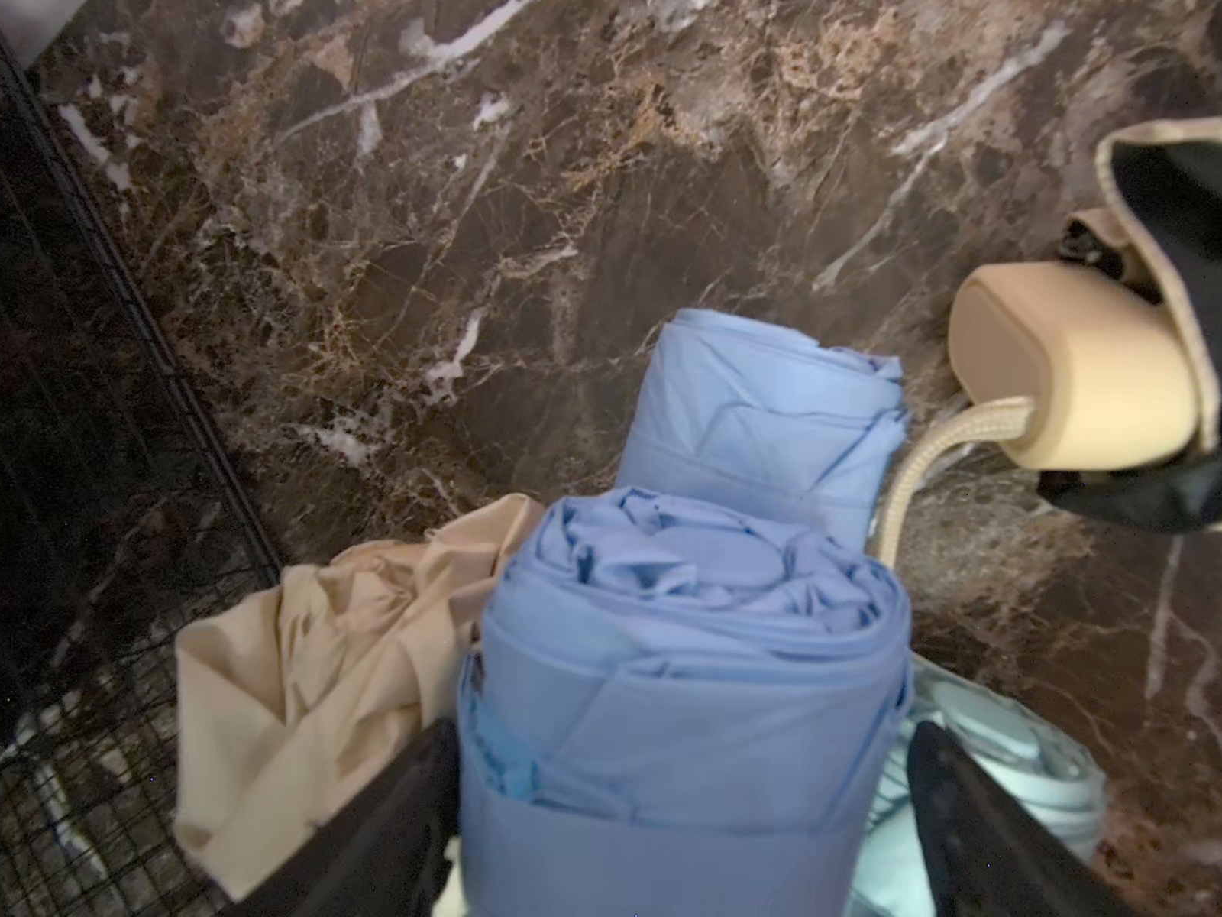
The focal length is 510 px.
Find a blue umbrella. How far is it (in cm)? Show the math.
Position in the image: (769, 425)
Endpoints: (641, 390), (890, 456)
Size in pixels = √((890 − 641)² + (456 − 390)²) = 258 px
Real size ≈ 5.1 cm
Depth = focal length × real size / size in pixels = 510 × 5.1 / 258 = 10.1 cm
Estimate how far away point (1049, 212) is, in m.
0.126
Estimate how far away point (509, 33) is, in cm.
14.7
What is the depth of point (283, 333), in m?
0.166
